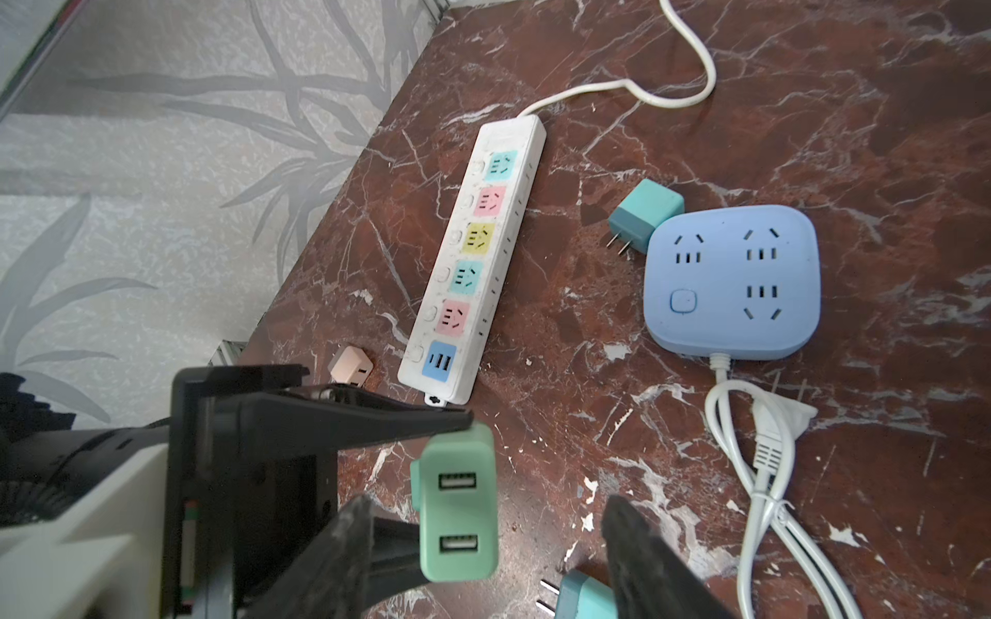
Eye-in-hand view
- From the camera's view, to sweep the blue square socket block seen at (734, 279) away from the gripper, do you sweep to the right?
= yes
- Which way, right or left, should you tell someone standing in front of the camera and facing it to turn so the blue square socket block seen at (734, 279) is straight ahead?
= left
